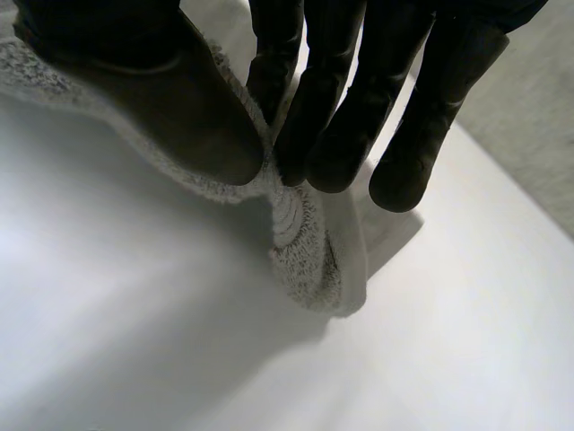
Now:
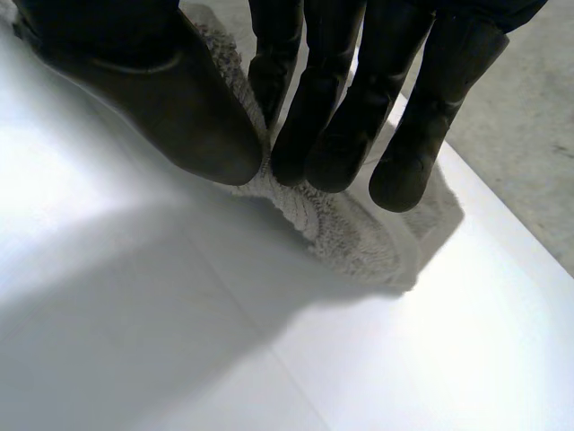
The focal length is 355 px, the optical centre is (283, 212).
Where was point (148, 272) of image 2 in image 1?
[251, 253]
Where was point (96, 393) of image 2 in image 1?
[235, 313]
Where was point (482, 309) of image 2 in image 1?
[478, 279]
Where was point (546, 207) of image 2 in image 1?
[561, 193]
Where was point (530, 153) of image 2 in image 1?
[546, 146]
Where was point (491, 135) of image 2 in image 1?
[511, 129]
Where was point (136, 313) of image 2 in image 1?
[248, 275]
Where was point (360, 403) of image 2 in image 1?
[376, 332]
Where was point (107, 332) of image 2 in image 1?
[235, 284]
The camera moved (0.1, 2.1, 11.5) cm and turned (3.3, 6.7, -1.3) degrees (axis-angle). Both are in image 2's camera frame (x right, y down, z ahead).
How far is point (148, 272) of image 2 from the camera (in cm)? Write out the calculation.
In image 1: (251, 253)
Lens distortion: small
Corrected for the turn = (251, 253) rotated by (-3.3, -6.7, 1.3) degrees = (207, 274)
Disparity in x = 207 - 148 = 59 px
Pixels from centre = 207 - 283 = -76 px
Depth = (focal length * move right - pixels from centre * move ahead) / disparity = (355 * 0.1 - (-76) * 11.5) / 59 = (35.5 - (-874)) / 59 = 909.5 / 59 = 15.4 cm
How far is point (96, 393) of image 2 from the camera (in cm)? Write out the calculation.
In image 1: (235, 313)
Lens distortion: small
Corrected for the turn = (235, 313) rotated by (-3.3, -6.7, 1.3) degrees = (188, 337)
Disparity in x = 188 - 96 = 92 px
Pixels from centre = 188 - 283 = -95 px
Depth = (focal length * move right - pixels from centre * move ahead) / disparity = (355 * 0.1 - (-95) * 11.5) / 92 = (35.5 - (-1092.5)) / 92 = 1128 / 92 = 12.3 cm
